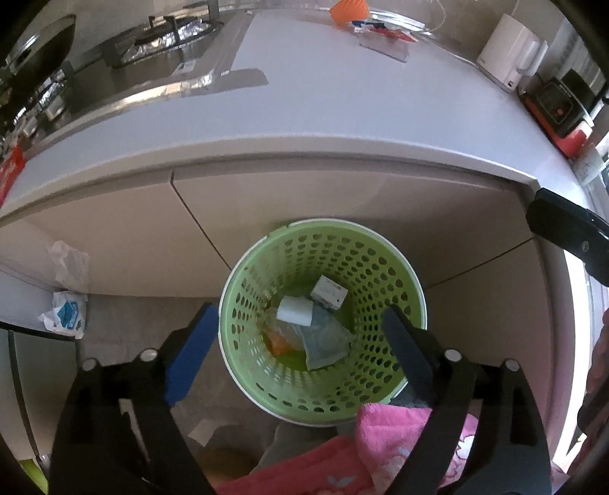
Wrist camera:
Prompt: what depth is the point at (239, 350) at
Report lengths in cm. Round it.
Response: The depth is 28 centimetres.

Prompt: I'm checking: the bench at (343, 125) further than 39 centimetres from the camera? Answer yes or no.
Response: no

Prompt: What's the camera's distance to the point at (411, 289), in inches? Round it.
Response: Estimated at 12 inches.

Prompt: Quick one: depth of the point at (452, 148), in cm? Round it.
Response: 18 centimetres from the camera.

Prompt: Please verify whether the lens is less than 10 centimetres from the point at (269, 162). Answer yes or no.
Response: no

